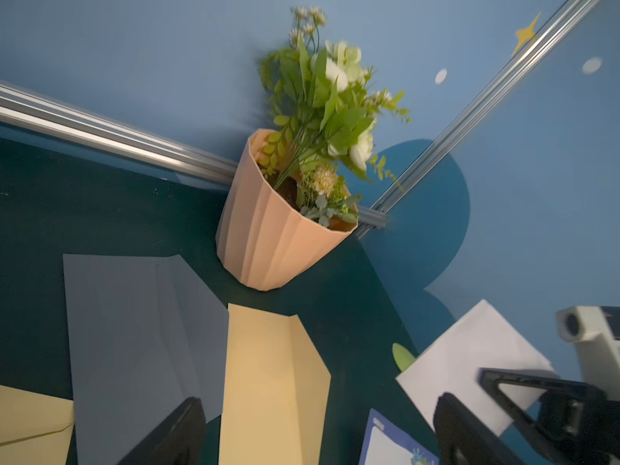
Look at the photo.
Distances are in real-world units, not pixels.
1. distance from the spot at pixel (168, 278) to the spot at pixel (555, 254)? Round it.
26 inches.
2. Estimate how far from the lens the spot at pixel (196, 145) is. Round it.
17 inches.
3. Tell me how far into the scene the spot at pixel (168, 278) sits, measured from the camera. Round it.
14 inches.
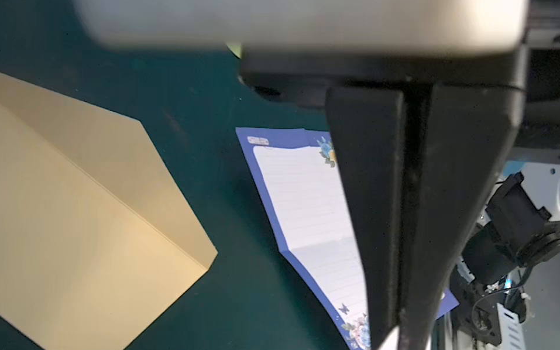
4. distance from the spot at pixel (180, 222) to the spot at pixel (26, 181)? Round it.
4 inches.
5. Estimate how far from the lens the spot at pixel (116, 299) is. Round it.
11 inches.
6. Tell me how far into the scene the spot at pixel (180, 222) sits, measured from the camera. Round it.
14 inches.
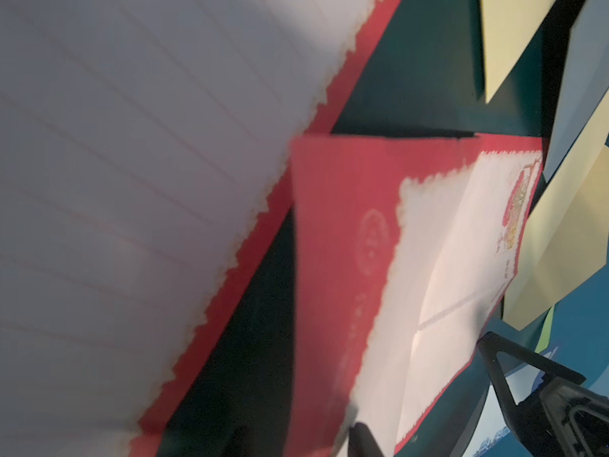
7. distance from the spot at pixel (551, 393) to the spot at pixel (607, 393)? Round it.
21 inches.
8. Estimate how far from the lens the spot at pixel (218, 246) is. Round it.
3 inches.
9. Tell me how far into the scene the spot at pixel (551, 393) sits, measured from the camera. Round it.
8 inches.
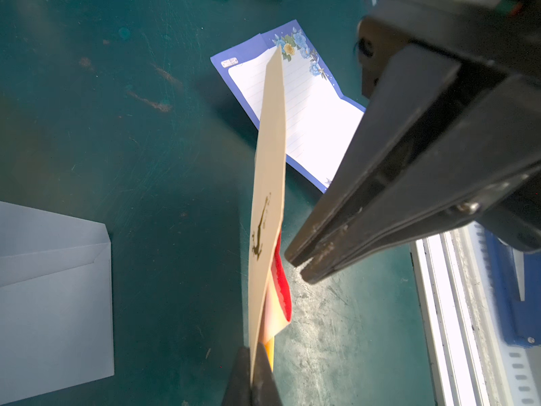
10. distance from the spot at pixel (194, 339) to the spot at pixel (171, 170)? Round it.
6 inches.
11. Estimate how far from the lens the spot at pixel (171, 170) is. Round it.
10 inches.
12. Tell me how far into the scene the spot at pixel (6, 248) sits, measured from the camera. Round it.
7 inches.
